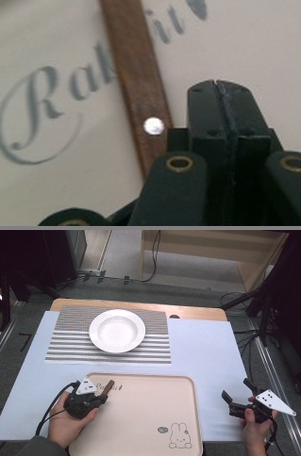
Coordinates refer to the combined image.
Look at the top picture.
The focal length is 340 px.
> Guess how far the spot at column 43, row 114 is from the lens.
Approximately 12.6 centimeters.
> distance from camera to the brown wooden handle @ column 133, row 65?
Approximately 12.7 centimeters.
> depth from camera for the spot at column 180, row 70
Approximately 13.5 centimeters.
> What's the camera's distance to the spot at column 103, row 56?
Approximately 13.5 centimeters.
